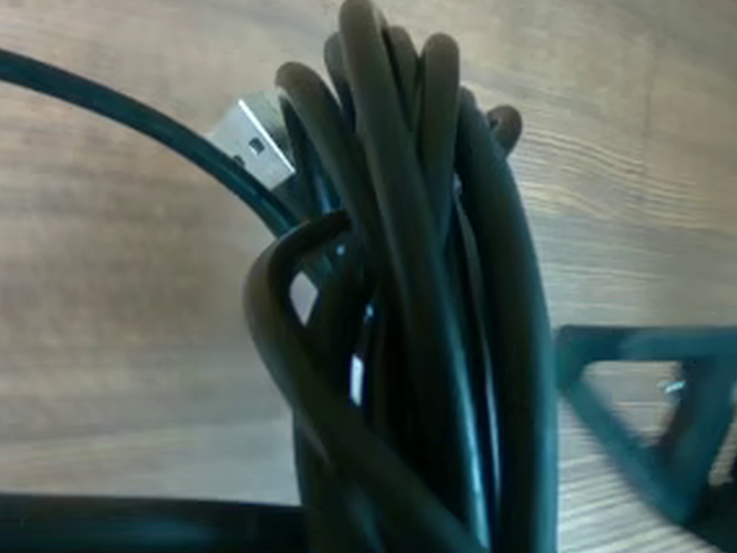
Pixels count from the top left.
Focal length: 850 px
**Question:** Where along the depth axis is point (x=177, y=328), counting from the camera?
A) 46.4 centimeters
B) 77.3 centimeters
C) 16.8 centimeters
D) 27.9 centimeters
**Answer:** D

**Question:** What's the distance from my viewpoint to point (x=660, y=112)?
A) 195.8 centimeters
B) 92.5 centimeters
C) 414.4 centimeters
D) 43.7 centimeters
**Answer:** D

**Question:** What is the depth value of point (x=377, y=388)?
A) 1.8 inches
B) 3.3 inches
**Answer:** B

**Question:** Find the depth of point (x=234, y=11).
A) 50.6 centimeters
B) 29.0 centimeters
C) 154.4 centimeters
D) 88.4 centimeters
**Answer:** B

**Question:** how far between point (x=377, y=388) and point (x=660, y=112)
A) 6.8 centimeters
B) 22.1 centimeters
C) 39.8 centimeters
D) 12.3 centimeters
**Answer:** C

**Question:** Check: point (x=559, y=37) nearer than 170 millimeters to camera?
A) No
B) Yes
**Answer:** A

